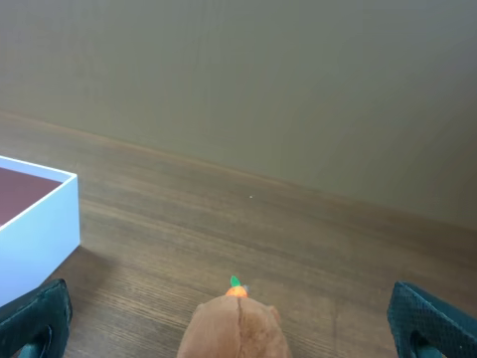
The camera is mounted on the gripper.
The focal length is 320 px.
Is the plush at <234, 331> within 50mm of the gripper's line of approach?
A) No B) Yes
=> A) No
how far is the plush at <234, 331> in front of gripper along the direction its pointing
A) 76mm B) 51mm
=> A) 76mm
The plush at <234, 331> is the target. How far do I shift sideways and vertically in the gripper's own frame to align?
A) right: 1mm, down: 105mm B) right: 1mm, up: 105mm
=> A) right: 1mm, down: 105mm
